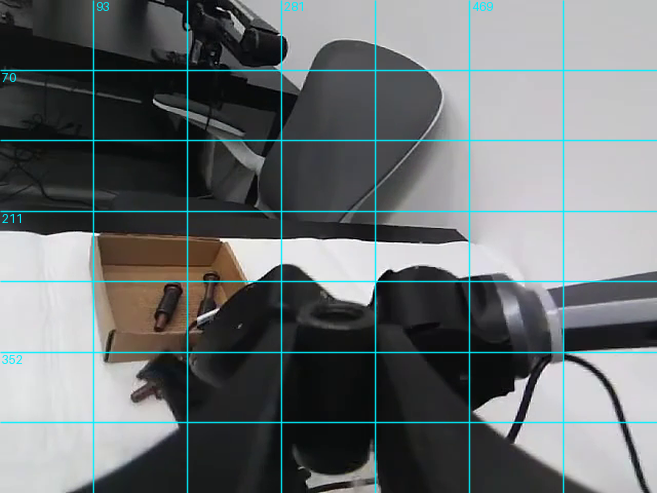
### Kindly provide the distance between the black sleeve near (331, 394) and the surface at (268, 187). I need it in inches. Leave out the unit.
52.2

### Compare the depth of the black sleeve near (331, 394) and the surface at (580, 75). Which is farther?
surface at (580, 75)

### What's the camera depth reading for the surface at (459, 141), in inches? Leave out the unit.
42.2

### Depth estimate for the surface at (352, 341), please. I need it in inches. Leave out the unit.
4.1

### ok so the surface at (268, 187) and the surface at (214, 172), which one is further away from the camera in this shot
surface at (214, 172)

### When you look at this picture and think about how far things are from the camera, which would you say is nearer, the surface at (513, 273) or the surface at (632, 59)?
surface at (632, 59)

